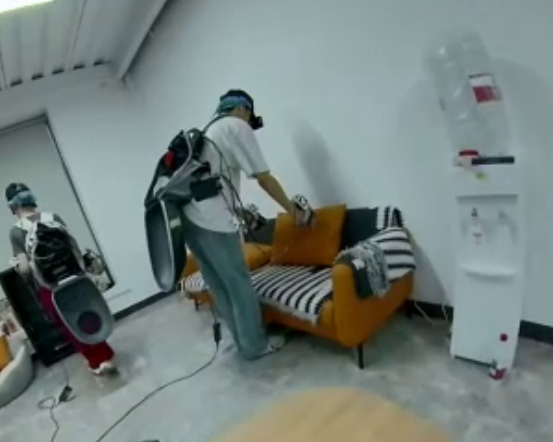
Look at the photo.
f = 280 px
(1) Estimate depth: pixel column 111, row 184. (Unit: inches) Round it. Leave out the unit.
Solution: 110
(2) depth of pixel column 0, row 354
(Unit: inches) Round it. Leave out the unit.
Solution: 56
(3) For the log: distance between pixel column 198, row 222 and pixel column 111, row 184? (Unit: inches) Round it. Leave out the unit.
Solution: 82
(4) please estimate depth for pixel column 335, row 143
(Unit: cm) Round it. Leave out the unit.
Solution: 177
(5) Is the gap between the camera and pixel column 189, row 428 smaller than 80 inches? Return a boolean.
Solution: True
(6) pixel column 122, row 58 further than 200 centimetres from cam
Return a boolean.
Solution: True
